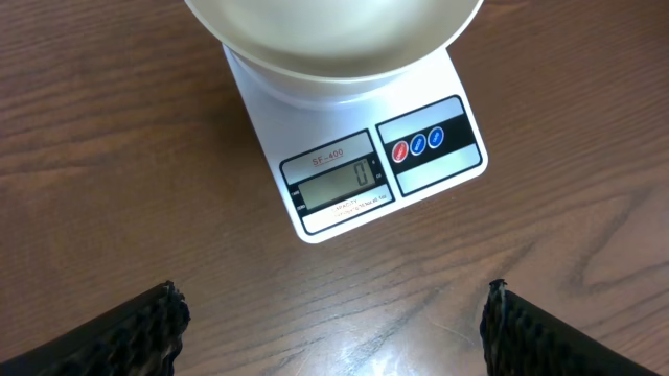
> Distance between end-effector fingertips and the display?
14.9 centimeters.
> How far to go forward till I'm level with the small white rectangular digital scale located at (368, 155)?
15.5 centimeters.
> Tell me the sideways offset of the small white rectangular digital scale relative to the end effector.
2.2 centimeters right.
